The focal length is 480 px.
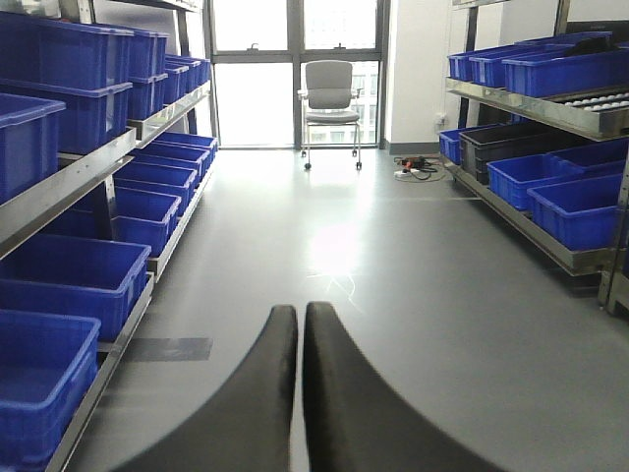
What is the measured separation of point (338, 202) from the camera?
136.18 inches

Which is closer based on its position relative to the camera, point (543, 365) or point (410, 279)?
point (543, 365)

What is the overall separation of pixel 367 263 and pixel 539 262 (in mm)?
799

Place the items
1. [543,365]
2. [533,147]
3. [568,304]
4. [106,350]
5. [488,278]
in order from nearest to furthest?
1. [106,350]
2. [543,365]
3. [568,304]
4. [488,278]
5. [533,147]

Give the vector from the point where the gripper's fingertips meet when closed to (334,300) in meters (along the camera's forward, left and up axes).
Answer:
(1.951, -0.136, -0.333)

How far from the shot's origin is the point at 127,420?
1.387 meters

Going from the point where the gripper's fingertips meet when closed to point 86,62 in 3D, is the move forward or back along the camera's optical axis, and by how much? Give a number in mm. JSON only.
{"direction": "forward", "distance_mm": 992}

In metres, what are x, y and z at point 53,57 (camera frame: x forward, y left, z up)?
(1.092, 0.558, 0.354)

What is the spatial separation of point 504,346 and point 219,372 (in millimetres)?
987

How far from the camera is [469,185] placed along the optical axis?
3.064 m

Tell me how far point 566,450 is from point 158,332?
1.346 metres

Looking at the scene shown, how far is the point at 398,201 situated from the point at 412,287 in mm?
1221

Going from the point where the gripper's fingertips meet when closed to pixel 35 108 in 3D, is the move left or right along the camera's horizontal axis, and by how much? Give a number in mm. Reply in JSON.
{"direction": "left", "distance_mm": 498}

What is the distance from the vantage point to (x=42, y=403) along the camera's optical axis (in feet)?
3.268

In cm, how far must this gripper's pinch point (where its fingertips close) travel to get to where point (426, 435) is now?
5.7

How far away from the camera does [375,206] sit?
3.192m

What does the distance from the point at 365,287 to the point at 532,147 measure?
4.613 feet

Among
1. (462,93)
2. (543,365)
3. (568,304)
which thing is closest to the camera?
(543,365)

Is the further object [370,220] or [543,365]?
[370,220]

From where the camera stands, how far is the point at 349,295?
210.9cm

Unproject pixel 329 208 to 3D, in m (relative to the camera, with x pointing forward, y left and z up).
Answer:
(3.300, -0.184, 0.045)

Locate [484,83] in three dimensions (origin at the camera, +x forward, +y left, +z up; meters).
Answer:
(2.802, -1.043, 0.763)

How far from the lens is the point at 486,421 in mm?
1379

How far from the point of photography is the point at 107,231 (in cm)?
163.5

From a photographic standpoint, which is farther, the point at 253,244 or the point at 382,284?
the point at 253,244

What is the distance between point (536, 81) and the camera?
7.064 feet

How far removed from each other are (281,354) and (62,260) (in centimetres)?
172.1
